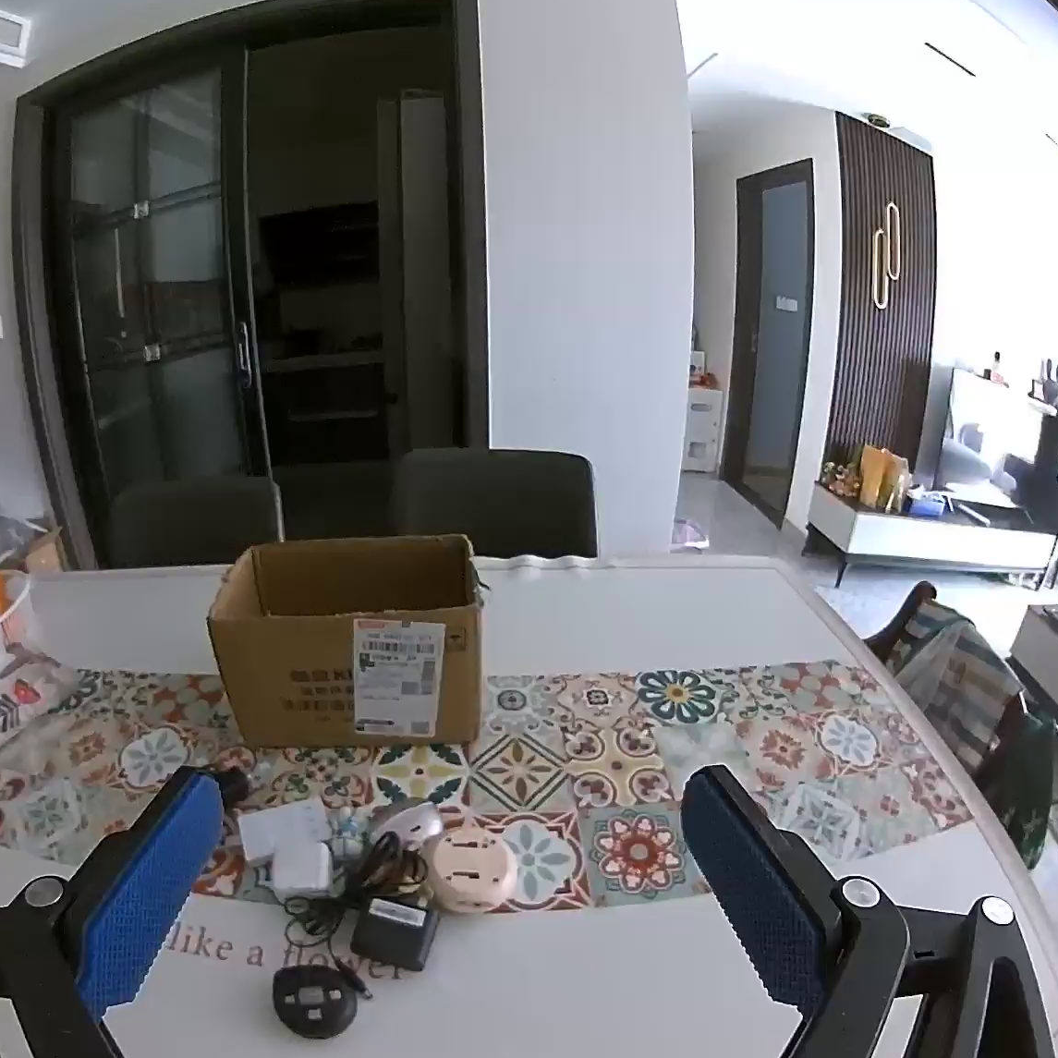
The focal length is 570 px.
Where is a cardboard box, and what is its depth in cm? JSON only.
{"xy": [291, 601], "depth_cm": 61.9}
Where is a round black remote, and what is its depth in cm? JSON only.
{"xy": [311, 997], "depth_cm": 29.8}
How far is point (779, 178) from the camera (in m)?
2.19
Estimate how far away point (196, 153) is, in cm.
122.7
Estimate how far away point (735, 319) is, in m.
3.12
